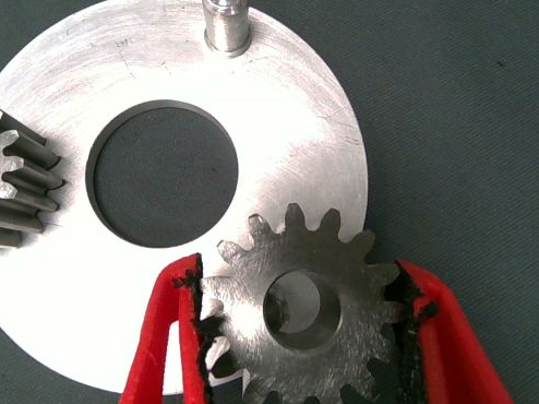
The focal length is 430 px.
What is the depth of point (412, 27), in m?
0.161
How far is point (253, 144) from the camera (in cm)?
14.3
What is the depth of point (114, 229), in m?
0.139
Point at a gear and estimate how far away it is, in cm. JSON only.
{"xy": [304, 312], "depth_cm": 8.9}
